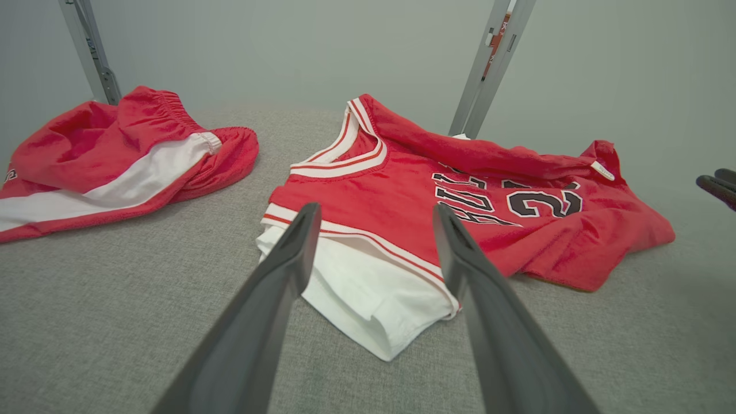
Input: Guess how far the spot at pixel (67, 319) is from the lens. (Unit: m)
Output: I'd estimate 0.154 m.
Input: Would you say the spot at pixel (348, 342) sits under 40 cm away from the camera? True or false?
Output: True
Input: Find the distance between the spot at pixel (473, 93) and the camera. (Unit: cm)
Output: About 68.5 cm from the camera.
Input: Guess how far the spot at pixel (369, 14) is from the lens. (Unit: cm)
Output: It's roughly 61.8 cm from the lens.
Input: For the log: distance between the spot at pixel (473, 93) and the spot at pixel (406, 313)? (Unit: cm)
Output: About 65.2 cm.
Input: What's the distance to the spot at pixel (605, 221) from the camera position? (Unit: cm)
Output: It's roughly 25.2 cm from the lens.
